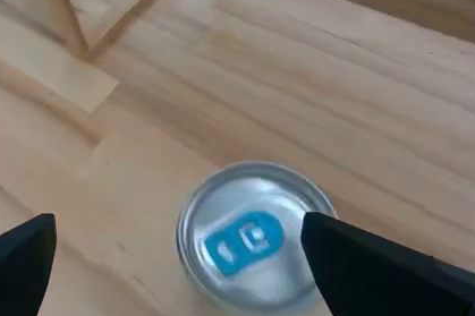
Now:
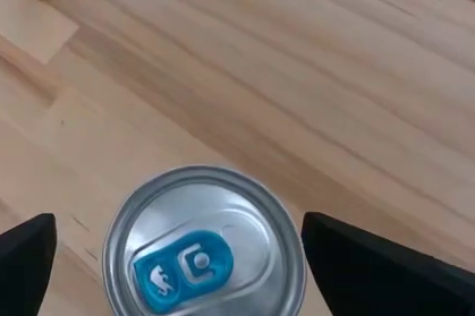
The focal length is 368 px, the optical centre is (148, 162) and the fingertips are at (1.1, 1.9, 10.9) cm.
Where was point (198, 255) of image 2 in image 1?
[254, 230]
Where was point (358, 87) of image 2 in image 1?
[372, 127]
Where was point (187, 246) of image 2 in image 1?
[245, 223]
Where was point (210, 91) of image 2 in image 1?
[236, 132]
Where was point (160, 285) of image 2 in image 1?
[225, 254]
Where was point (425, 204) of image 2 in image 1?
[449, 229]
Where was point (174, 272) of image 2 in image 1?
[236, 243]
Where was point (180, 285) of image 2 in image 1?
[242, 252]
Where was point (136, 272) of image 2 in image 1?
[205, 245]
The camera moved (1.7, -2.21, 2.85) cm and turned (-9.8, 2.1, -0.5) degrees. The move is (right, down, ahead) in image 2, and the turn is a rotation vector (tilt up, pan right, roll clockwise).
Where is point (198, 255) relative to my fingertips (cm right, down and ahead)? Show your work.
Match in image 1: (254, 230)
Lens distortion: small
Corrected for the turn = (254, 230) rotated by (9.8, -2.1, 0.5) degrees = (238, 167)
Disparity in y = 167 − 255 = -88 px
Pixels from centre = 167 − 162 = 5 px
Depth = (focal length × move down − pixels from centre × move ahead) ÷ disparity = (368 × (-2.21) − 5 × 2.85) ÷ (-88) = (-813.28 − 14.25) ÷ (-88) = -827.53 ÷ (-88) = 9.4 cm
Right of the camera = (x − centre x) × depth ÷ focal length = (198 − 148) × 9.4 ÷ 368 = 1.3 cm
Down from the camera = (y − centre y) × depth ÷ focal length = (255 − 162) × 9.4 ÷ 368 = 2.4 cm
From the fingertips = (right, down, depth) − fingertips = (1.3, 2.4, 9.4) − (1.1, 1.9, 10.9) = (0.2, 0.5, -1.5) cm
Between the fingers? yes
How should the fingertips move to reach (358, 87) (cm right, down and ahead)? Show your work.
Match in image 1: (372, 127)
Lens distortion: small
Corrected for the turn = (372, 127) rotated by (9.8, -2.1, 0.5) degrees = (361, 65)
Disparity in y = 65 − 87 = -22 px
Pixels from centre = 65 − 162 = -97 px
Depth = (focal length × move down − pixels from centre × move ahead) ÷ disparity = (368 × (-2.21) − (-97) × 2.85) ÷ (-22) = (-813.28 − (-276.45)) ÷ (-22) = -536.83 ÷ (-22) = 24.4 cm
Right of the camera ≈ 14.1 cm
Down from the camera ≈ -5.0 cm
From the fingertips = (right, down, depth) − fingertips = (14.1, -5.0, 24.4) − (1.1, 1.9, 10.9) = (13.0, -6.9, 13.5) cm
Between the fingers? no
